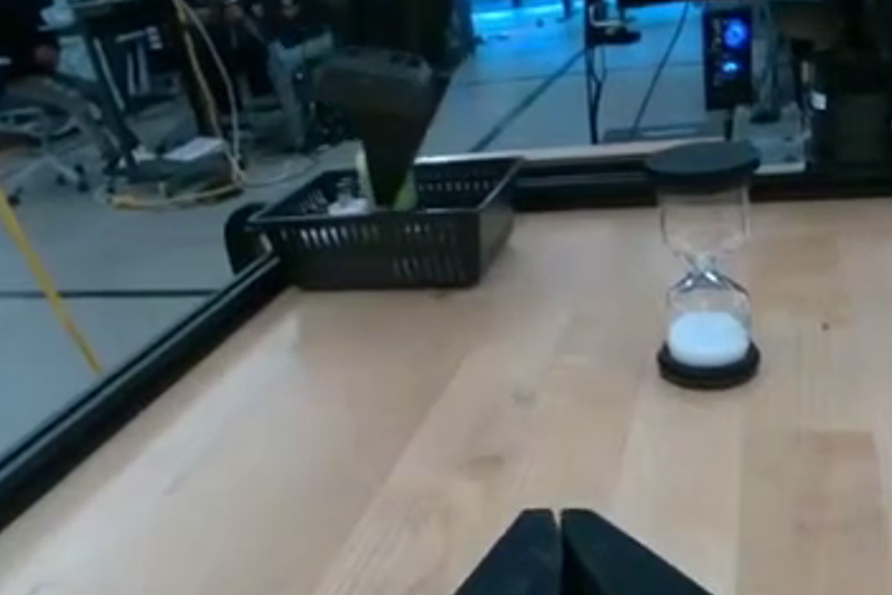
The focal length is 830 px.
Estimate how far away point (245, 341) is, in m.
0.49
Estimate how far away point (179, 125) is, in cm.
435.4
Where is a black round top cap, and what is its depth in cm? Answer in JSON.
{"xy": [697, 166], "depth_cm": 33.2}
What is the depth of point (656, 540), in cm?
28.7
